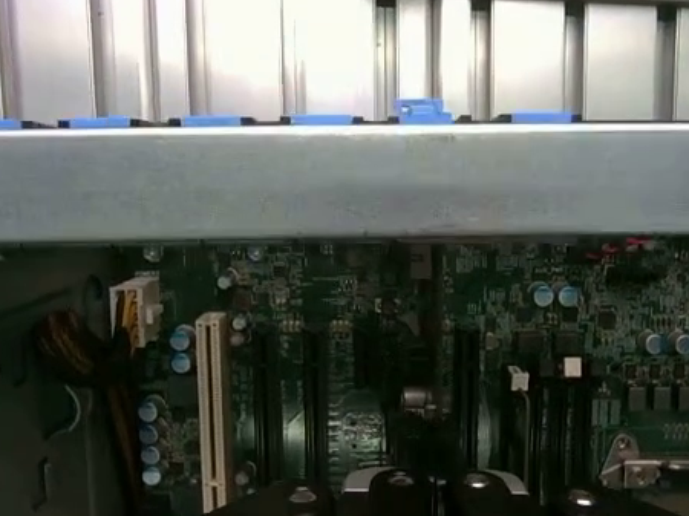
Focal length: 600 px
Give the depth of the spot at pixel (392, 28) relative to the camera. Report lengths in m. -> 0.254 metres
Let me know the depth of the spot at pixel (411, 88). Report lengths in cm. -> 25.2 centimetres
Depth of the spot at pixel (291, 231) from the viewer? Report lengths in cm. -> 9.2 centimetres
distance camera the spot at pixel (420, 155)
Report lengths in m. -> 0.089 metres
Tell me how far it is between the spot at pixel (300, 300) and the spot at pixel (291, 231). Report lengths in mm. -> 156 millimetres
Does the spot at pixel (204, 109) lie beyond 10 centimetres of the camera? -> Yes
